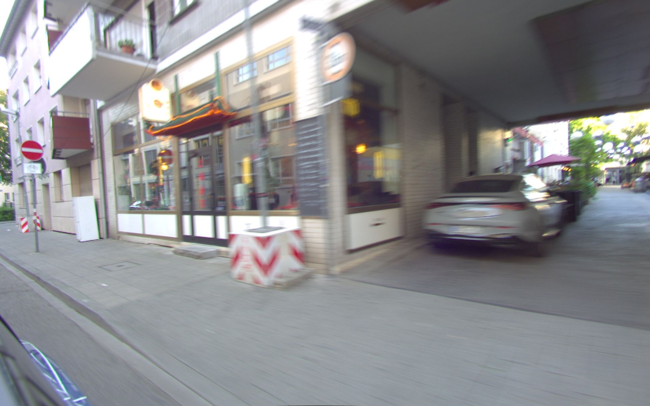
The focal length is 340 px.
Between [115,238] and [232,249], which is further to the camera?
[115,238]

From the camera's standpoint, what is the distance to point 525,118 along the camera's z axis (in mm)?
14318

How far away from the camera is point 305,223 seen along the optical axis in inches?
217

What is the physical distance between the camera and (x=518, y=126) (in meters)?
14.9

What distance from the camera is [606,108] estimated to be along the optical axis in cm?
1265

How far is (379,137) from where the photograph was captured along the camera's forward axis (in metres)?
7.13

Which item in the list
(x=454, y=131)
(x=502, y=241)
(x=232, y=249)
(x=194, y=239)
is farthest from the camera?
(x=454, y=131)

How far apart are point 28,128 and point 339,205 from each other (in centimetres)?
2155

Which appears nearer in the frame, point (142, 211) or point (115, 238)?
point (142, 211)

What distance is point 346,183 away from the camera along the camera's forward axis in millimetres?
5358

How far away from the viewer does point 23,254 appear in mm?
10044

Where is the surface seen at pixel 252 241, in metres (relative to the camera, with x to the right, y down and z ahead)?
(-0.96, 0.55, 4.85)

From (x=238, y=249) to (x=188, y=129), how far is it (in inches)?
115

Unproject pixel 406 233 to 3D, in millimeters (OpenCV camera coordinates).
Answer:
(1790, 648, 6993)

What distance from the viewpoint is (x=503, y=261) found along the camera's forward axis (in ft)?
17.1

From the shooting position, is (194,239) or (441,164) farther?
(441,164)

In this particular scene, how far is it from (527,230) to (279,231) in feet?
12.2

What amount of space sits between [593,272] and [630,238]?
364cm

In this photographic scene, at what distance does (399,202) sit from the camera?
6.98 metres

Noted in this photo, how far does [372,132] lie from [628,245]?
5146 millimetres

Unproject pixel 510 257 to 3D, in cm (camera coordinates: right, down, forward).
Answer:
(296, 84, 523)

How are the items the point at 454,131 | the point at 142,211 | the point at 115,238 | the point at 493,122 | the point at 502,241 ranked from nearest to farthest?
the point at 502,241 → the point at 142,211 → the point at 454,131 → the point at 115,238 → the point at 493,122

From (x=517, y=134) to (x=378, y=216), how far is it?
13467 mm
